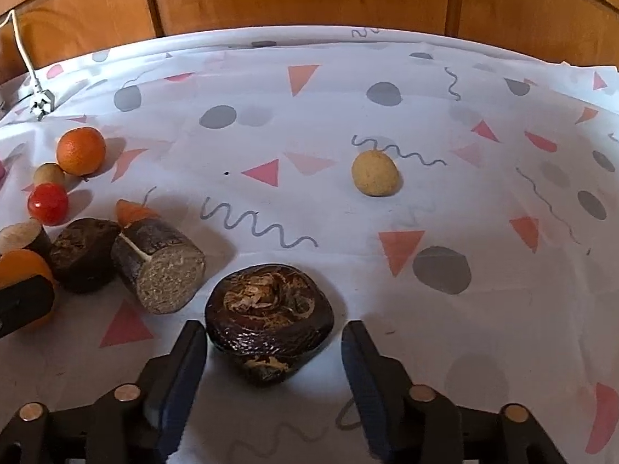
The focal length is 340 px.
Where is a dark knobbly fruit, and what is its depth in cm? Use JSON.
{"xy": [267, 316], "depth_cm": 11.4}
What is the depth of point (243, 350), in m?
0.110
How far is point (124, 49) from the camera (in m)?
0.365
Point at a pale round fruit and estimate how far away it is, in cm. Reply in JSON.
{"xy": [373, 170], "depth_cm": 17.7}
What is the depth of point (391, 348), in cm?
12.5
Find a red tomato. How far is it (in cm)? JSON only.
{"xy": [47, 202], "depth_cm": 17.9}
